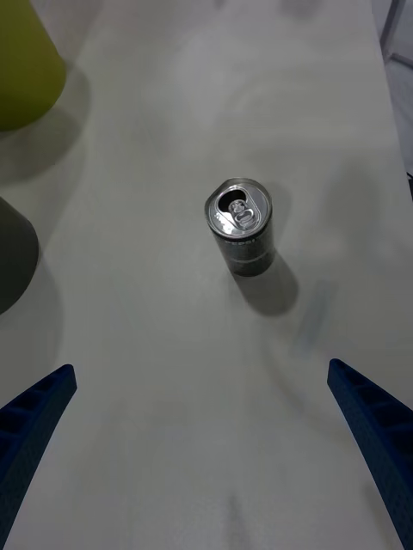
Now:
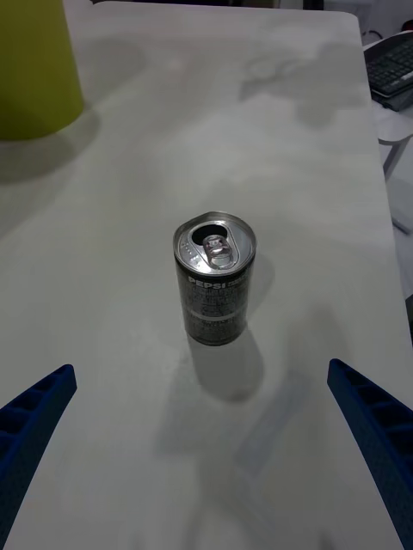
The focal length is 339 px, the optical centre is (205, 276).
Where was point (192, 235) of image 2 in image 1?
[218, 204]
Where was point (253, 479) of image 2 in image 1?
[306, 364]
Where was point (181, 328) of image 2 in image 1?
[225, 267]
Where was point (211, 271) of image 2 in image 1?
[241, 233]
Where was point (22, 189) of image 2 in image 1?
[50, 178]
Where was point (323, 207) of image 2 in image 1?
[325, 117]
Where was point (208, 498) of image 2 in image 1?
[277, 382]
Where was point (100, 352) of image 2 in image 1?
[168, 302]
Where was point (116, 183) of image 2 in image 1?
[127, 147]
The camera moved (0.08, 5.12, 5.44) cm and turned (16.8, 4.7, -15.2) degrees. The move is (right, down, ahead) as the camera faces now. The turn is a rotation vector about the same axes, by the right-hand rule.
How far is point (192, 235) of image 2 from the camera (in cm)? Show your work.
Match in image 1: (218, 204)
Lens distortion: small
Corrected for the turn = (218, 204) rotated by (-16.8, -4.7, 15.2) degrees = (195, 306)
Shift in y = 306 − 235 = 71 px
Pixels from centre = 306 − 276 = 30 px
Depth = (focal length × move down − pixels from centre × move ahead) / shift = (339 × 5.12 − 30 × 5.44) / 71 = (1735.68 − 163.2) / 71 = 1572.48 / 71 = 22.1 cm
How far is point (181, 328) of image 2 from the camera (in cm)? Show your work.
Match in image 1: (225, 267)
Lens distortion: small
Corrected for the turn = (225, 267) rotated by (-16.8, -4.7, 15.2) degrees = (186, 369)
Shift in y = 369 − 328 = 41 px
Pixels from centre = 369 − 276 = 93 px
Depth = (focal length × move down − pixels from centre × move ahead) / shift = (339 × 5.12 − 93 × 5.44) / 41 = (1735.68 − 505.92) / 41 = 1229.76 / 41 = 30.0 cm
